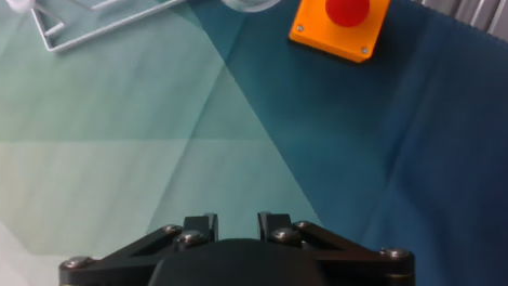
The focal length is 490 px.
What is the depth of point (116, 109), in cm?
51.6
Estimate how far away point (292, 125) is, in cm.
51.9
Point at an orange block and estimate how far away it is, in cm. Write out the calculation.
Position in the image: (345, 2)
Edges: (301, 0), (381, 27)
Span in pixels = sqrt((381 - 301)^2 + (27 - 0)^2) = 84 px
Physical span: about 8.0 cm
Distance from the camera = focal length * physical span / span in pixels = 490 * 8.0 / 84 = 46.7 cm
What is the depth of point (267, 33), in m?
0.53
